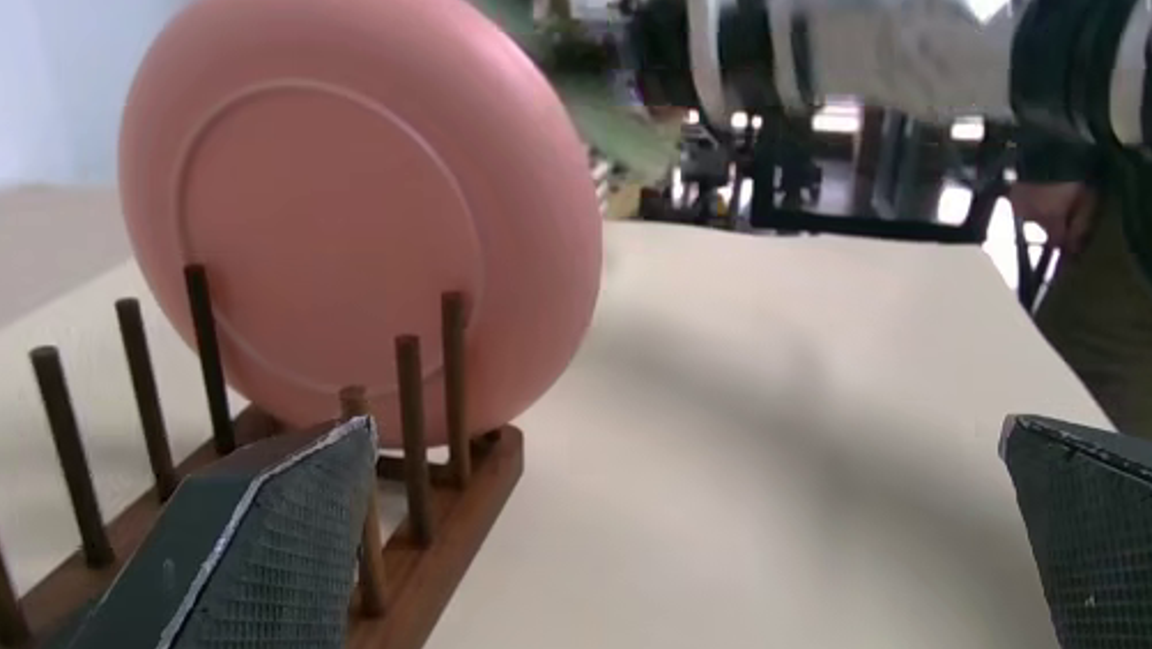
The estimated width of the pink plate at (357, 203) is 18.8cm.
